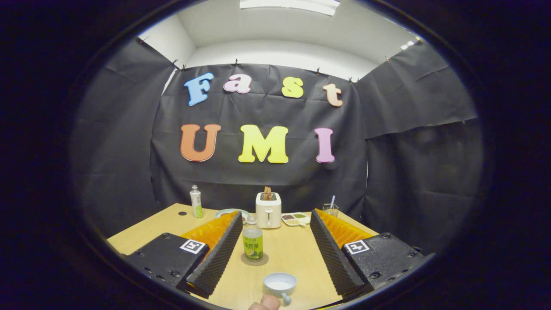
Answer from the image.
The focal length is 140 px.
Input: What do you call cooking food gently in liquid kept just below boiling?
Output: Simmering
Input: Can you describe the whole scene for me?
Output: A gripper with two dark, ridged jaws reaches over a light wooden table set with bottles, a white toaster and a pale blue cup. Black cloth hangs around the table, and big colourful letters on it spell out "Fast UMI". The view is a wide, rounded fisheye image with dark edges.
Input: Does the gap between the lens and the white toaster at (268, 209) exceed 1 meter? Yes or no?
Output: No.
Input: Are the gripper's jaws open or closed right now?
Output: They are open.
Input: Estimate the distance from the camera to the spot at pixel (351, 91). Use m.
Output: 1.103
Input: distance camera the spot at pixel (236, 163)
Use m.
Output: 0.898
Input: How far is the spot at (255, 260) from the wooden table at (292, 254) (m)?
Output: 0.138
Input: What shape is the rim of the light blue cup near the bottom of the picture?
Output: Its rim is round.
